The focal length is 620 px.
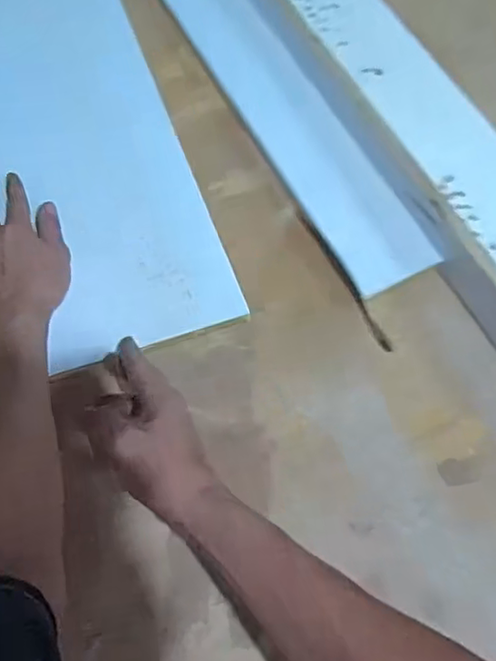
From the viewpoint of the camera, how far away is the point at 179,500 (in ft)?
1.37

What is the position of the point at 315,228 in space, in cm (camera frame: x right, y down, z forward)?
(6.7, -10.3, 62.2)

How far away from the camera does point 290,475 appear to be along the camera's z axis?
0.54m

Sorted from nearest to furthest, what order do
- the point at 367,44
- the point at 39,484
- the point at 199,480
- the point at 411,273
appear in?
the point at 39,484 < the point at 199,480 < the point at 411,273 < the point at 367,44

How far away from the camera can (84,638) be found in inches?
18.68

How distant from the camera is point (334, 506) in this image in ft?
1.77

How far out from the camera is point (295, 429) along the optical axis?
55.6 centimetres

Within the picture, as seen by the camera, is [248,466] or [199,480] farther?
[248,466]

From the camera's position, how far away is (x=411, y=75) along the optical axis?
27.31 inches

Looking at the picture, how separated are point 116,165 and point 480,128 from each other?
0.39m

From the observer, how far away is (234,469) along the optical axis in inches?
20.86

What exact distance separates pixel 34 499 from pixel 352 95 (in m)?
0.51

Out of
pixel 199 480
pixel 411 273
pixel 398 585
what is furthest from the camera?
pixel 411 273

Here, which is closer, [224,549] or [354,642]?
[354,642]

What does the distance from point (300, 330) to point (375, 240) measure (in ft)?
0.39

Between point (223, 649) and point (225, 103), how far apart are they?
0.53 m

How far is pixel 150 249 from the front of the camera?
59.0 cm

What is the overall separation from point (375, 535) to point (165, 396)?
0.739ft

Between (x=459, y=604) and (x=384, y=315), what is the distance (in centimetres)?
25.2

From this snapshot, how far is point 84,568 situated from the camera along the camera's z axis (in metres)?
0.49

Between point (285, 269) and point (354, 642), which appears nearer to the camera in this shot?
point (354, 642)

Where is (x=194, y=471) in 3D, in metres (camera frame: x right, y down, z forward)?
(-0.037, 0.096, 0.426)

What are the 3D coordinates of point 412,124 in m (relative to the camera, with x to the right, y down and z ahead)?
(0.177, -0.223, 0.667)
